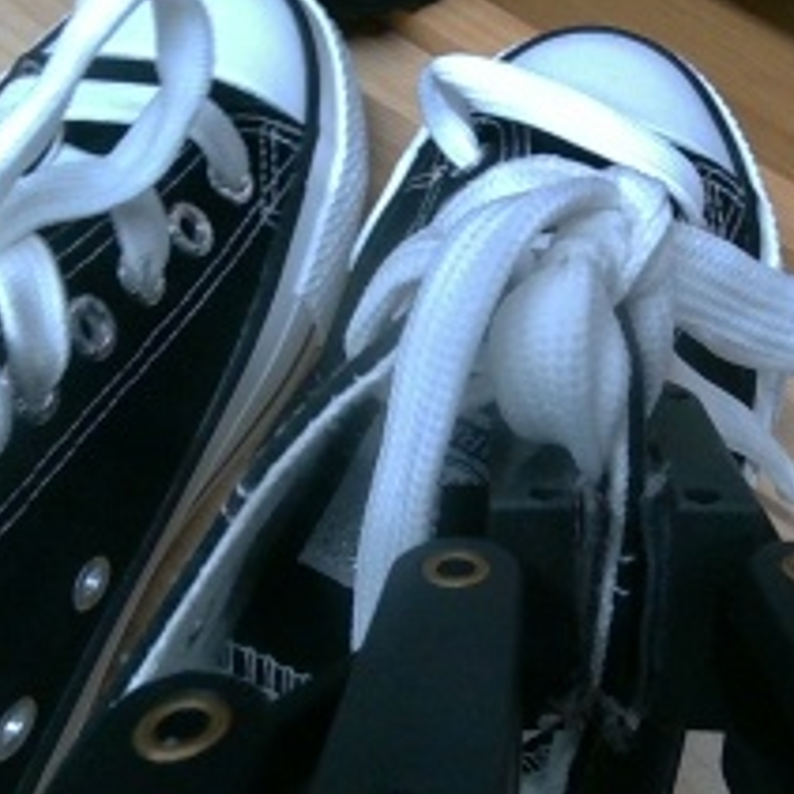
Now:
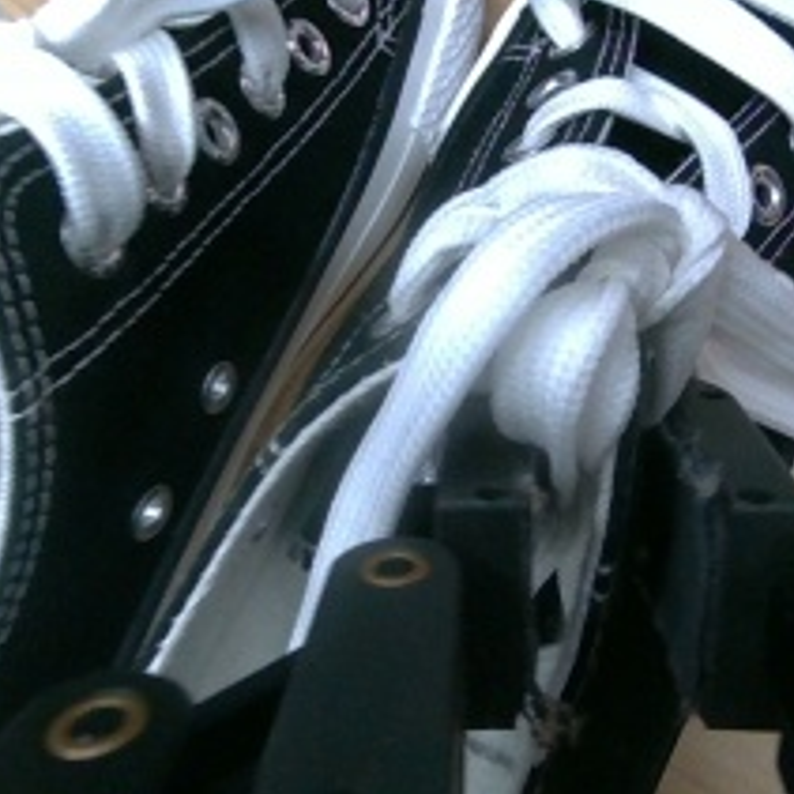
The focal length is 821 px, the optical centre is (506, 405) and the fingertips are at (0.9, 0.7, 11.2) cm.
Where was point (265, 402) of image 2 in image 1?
[142, 587]
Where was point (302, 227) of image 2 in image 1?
[183, 407]
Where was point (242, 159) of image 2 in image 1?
[119, 352]
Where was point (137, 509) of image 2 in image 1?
out of view
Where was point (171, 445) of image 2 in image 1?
[35, 655]
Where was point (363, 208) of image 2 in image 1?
[247, 376]
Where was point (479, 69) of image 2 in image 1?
[369, 225]
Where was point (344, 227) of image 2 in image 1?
[227, 398]
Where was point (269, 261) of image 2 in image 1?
[147, 447]
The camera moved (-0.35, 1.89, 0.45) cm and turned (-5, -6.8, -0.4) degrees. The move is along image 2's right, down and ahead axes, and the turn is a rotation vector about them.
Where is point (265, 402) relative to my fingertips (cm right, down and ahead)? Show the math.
Same point in image 1: (142, 587)
Lens distortion: small
Corrected for the turn = (142, 587) rotated by (5, 6.8, 0.4) degrees = (257, 505)
Disparity in y = 505 - 402 = 103 px
Pixels from centre = 505 - 405 = 100 px
Depth = (focal length * move down - pixels from centre * move ahead) / disparity = (821 * 1.89 - 100 * 0.45) / 103 = (1551.69 - 45) / 103 = 1506.69 / 103 = 14.6 cm
Right of the camera = (x - centre x) * depth / focal length = (265 - 506) * 14.6 / 821 = -4.3 cm
Down from the camera = (y - centre y) * depth / focal length = (402 - 405) * 14.6 / 821 = -0.1 cm
Offset = (right, down, depth) - fingertips = (-4.3, -0.1, 14.6) - (0.9, 0.7, 11.2) = (-5.2, -0.8, 3.4) cm
Between the fingers? no
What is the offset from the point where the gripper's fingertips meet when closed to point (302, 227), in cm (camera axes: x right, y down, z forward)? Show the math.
Same point in image 1: (183, 407)
Lens distortion: small
Corrected for the turn = (183, 407) rotated by (5, 6.8, 0.4) degrees = (290, 335)
Disparity in y = 335 - 227 = 108 px
Pixels from centre = 335 - 405 = -70 px
Depth = (focal length * move down - pixels from centre * move ahead) / disparity = (821 * 1.89 - (-70) * 0.45) / 108 = (1551.69 - (-31.5)) / 108 = 1583.19 / 108 = 14.7 cm
Right of the camera = (x - centre x) * depth / focal length = (302 - 506) * 14.7 / 821 = -3.7 cm
Down from the camera = (y - centre y) * depth / focal length = (227 - 405) * 14.7 / 821 = -3.2 cm
Offset = (right, down, depth) - fingertips = (-3.7, -3.2, 14.7) - (0.9, 0.7, 11.2) = (-4.6, -3.9, 3.5) cm
Between the fingers? no
